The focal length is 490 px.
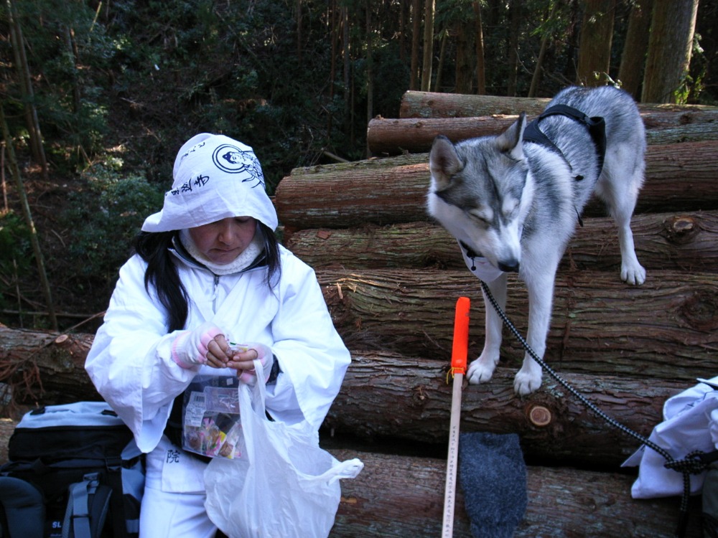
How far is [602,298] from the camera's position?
3398 millimetres

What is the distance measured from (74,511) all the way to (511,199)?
7.23 ft

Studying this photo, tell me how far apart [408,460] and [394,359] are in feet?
2.13

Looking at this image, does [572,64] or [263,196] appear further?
[572,64]

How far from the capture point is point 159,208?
9523 millimetres

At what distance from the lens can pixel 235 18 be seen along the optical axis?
1477 centimetres

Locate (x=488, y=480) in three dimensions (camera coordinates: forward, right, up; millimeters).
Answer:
(2293, 601, -984)

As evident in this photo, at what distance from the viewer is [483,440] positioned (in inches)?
103

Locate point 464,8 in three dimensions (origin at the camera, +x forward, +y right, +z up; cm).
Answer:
(971, 207, 511)

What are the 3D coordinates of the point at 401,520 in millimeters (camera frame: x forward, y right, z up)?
(2336, 202, -1189)

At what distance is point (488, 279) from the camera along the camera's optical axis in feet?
8.55

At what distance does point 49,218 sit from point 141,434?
1066 centimetres

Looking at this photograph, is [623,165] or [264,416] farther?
[623,165]

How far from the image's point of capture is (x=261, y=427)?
180 cm

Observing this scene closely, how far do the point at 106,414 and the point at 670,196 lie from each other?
4.80 meters

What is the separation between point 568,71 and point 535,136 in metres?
14.8

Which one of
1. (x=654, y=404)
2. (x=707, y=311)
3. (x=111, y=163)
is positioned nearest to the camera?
(x=654, y=404)

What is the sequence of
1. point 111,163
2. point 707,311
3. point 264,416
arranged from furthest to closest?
point 111,163 → point 707,311 → point 264,416

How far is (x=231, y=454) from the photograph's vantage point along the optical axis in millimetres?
1930

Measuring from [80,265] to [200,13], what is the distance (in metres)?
8.74

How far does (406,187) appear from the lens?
5250mm

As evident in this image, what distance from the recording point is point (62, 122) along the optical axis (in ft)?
34.8

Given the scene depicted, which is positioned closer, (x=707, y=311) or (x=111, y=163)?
(x=707, y=311)
